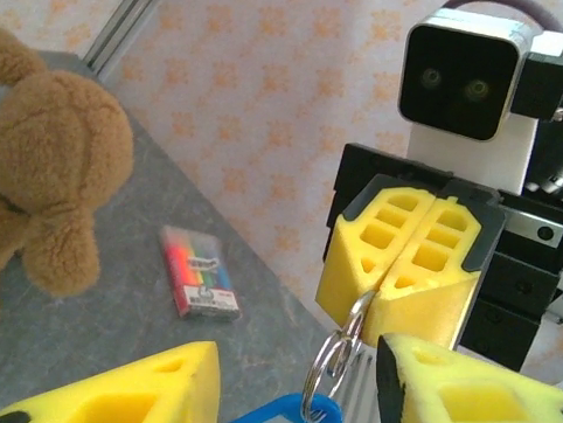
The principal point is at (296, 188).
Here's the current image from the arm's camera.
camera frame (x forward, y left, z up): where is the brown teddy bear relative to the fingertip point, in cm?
24.0, 20.5, 3.8

